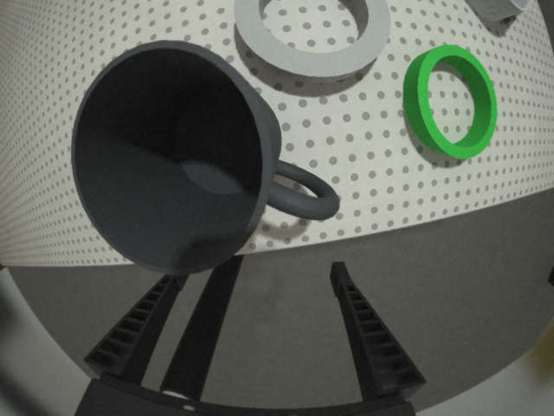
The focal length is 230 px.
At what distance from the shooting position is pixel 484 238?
1021mm

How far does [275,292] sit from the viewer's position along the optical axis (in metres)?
1.19

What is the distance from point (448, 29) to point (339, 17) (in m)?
0.11

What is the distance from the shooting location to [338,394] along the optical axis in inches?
66.19

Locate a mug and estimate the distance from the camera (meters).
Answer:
[183, 159], 0.171 meters

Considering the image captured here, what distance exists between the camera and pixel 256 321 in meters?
1.28

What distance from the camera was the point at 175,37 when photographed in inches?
5.44

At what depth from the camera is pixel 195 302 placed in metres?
1.26

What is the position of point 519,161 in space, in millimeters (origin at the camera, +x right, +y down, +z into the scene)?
(285, -54, 152)

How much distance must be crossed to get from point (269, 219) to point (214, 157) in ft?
0.23

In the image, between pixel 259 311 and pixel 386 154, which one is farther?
pixel 259 311

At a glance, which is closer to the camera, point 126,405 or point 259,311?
point 126,405

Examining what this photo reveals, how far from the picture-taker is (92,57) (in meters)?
0.14

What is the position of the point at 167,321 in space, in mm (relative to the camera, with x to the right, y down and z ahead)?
(-781, 806, 1354)

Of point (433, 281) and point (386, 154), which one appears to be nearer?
point (386, 154)

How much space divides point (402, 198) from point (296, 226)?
98 mm

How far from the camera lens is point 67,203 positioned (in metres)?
0.20

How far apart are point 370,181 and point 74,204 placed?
1.053 ft
